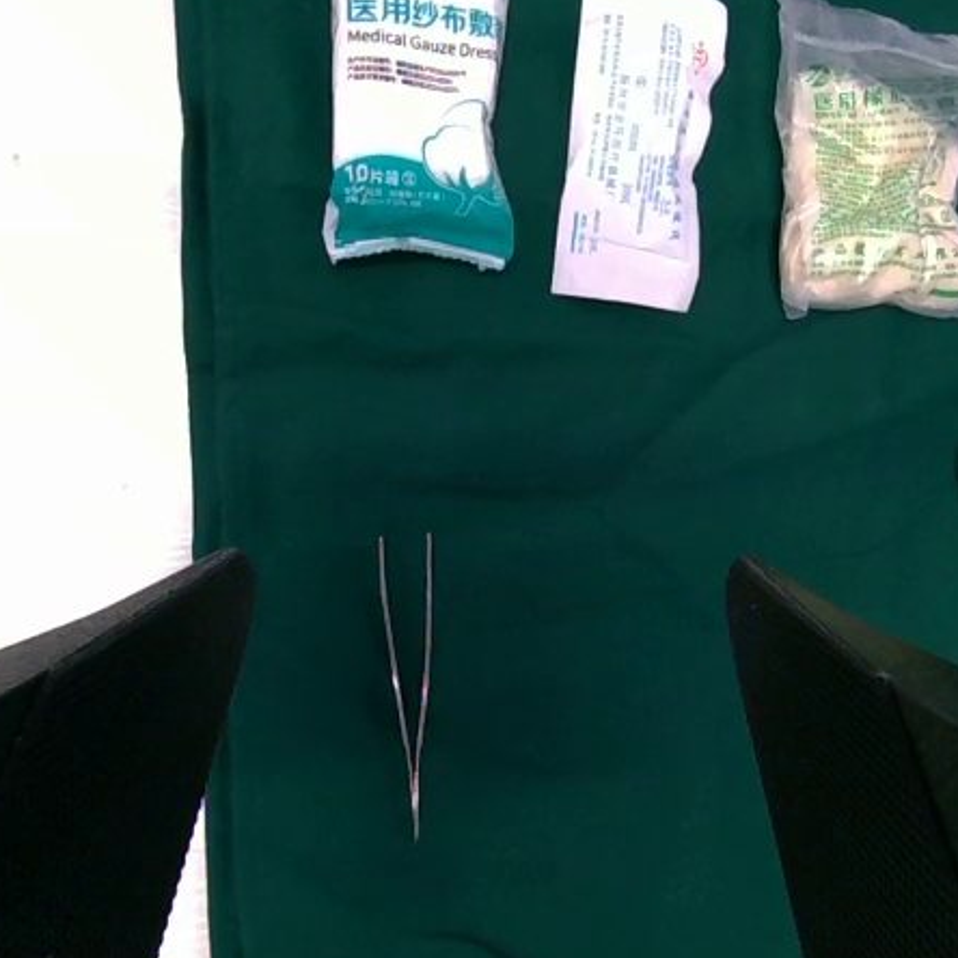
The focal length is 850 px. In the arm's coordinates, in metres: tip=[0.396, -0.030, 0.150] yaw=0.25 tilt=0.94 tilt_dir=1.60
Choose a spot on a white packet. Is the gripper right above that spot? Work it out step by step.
White packet: pixel (648, 59)
Spot straight below the gripper: (385, 530)
Offset right in the picture ≈ 0.088 m
Offset up in the picture ≈ 0.165 m
Picture right, in the arm's axes = (cos(yaw), sin(yaw)) = (cos(0.25), sin(0.25)) = (0.969, 0.247)
Picture up, in the arm's axes = (-sin(yaw), cos(yaw)) = (-0.247, 0.969)
Move = offset right · picture right + offset up · picture up = 0.088 · (0.969, 0.247) + 0.165 · (-0.247, 0.969) = (0.045, 0.182) m
Goal = tip + move = (0.396, -0.030) + (0.045, 0.182) = (0.441, 0.152) m
Distance to move = √(0.045² + 0.182²) = 0.187 m
Lined up (within 0.02 m)? 0.187 ≥ 0.02, so no
